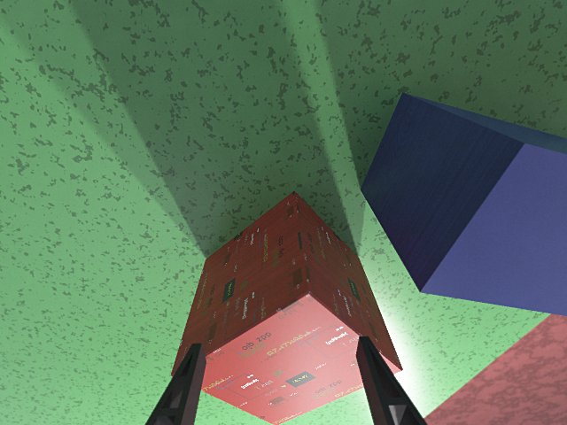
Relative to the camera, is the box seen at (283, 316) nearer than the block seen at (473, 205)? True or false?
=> False
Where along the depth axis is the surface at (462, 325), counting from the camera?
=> 25.9 cm
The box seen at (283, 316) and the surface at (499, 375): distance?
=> 195.3 cm
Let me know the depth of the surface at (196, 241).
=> 19.9 cm
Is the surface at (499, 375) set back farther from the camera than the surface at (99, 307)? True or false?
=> True
